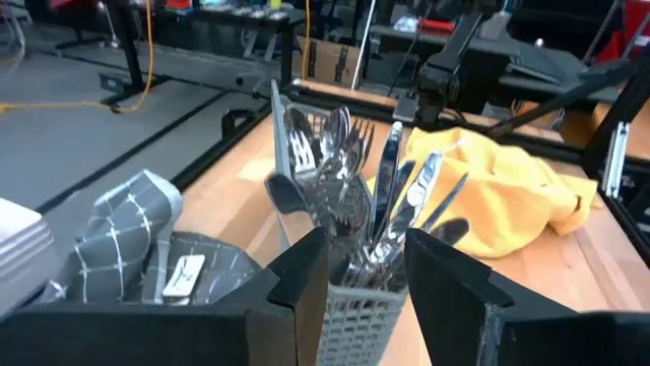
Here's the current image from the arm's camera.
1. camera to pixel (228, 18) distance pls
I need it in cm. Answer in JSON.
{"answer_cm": 212.4}
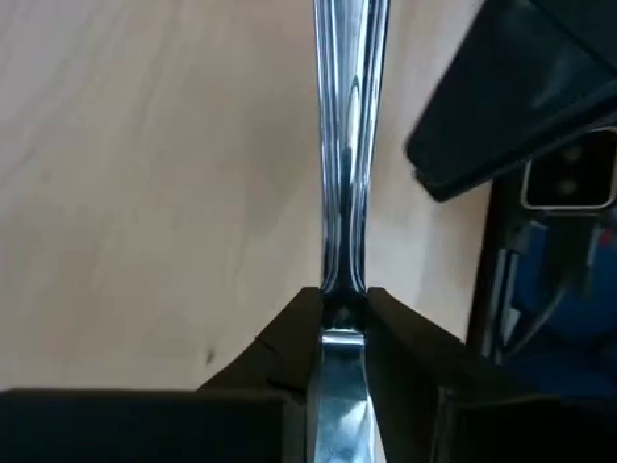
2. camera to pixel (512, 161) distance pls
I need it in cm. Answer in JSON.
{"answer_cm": 9.4}
